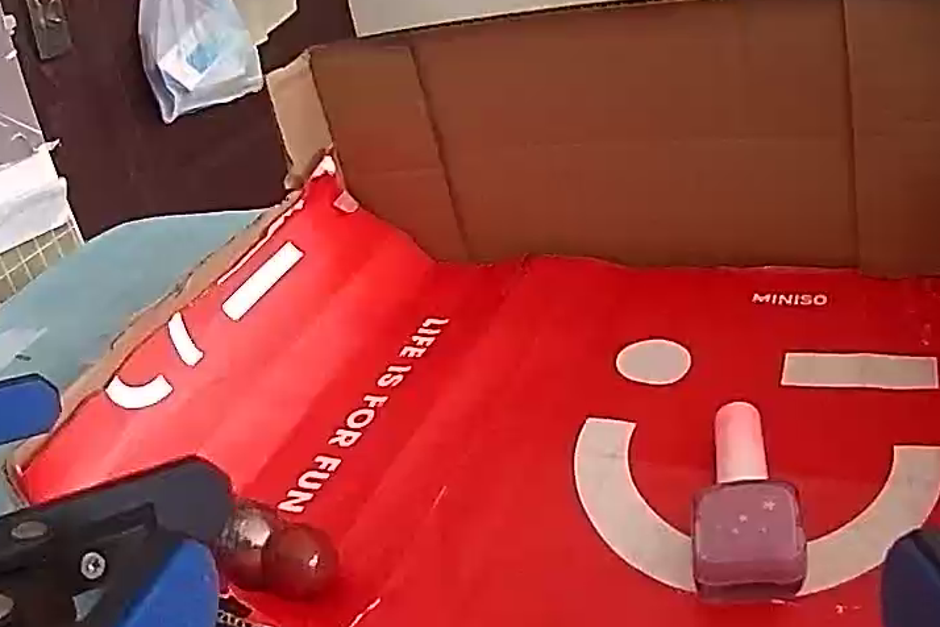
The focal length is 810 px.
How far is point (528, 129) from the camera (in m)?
0.395
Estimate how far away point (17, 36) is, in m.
0.876
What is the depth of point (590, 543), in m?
0.262
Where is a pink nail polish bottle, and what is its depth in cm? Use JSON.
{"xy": [744, 522], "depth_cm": 23.1}
